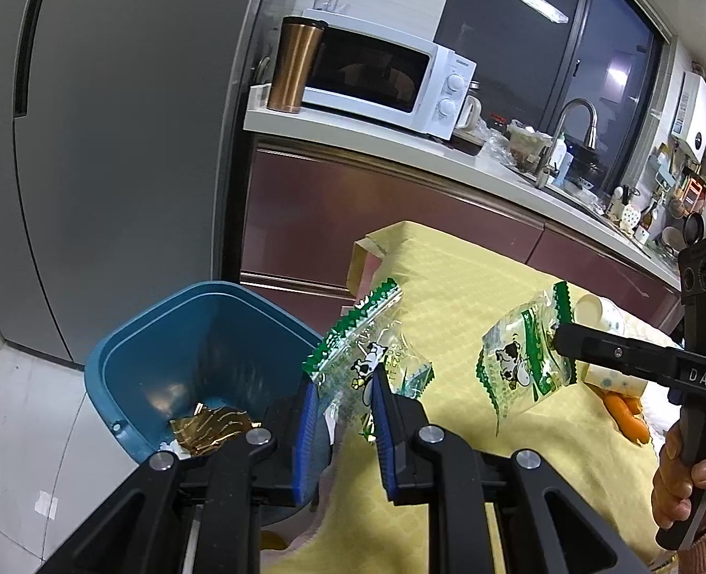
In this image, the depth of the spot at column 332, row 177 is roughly 61.1 cm.
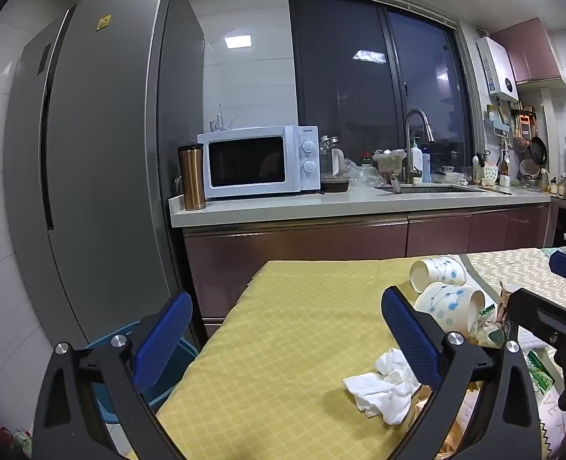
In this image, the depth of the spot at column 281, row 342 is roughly 25.6 cm.
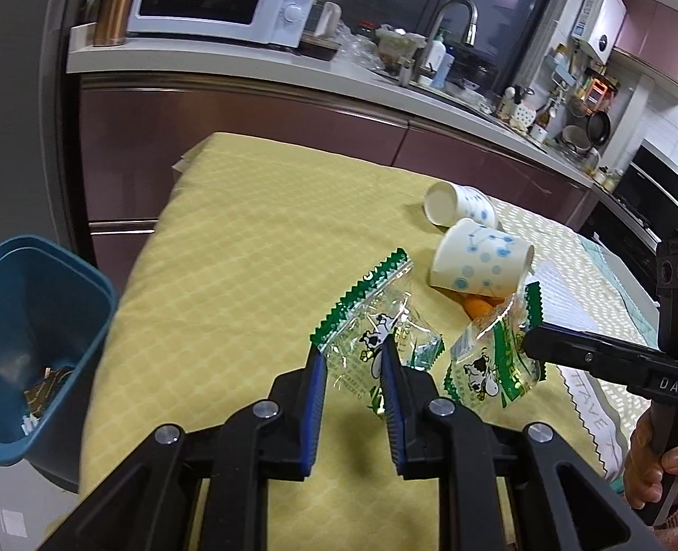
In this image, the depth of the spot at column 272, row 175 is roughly 33.6 cm.
